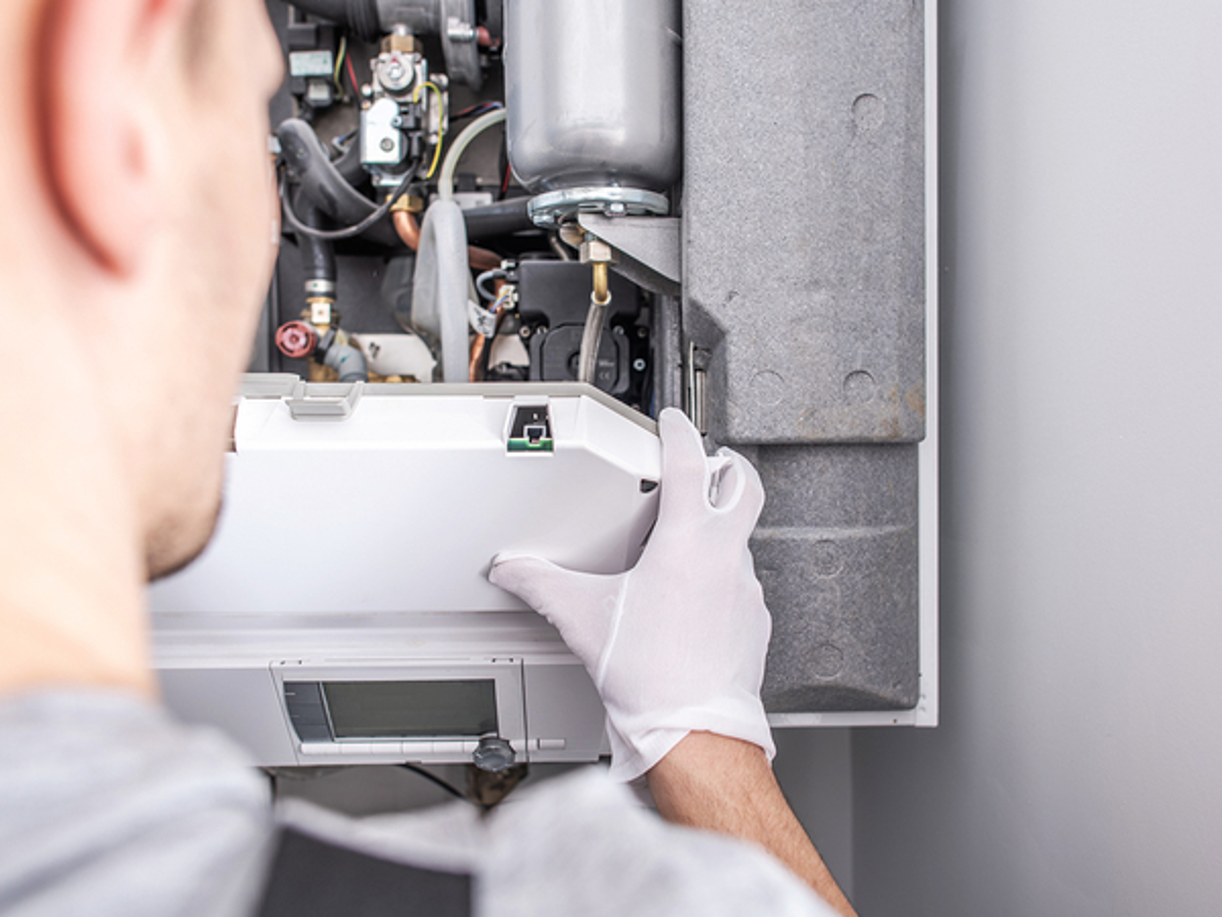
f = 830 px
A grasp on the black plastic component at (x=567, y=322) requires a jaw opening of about 0.101 m.
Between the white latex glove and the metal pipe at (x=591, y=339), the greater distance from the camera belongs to the metal pipe.
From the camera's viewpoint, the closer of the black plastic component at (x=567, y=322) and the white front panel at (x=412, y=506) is the white front panel.
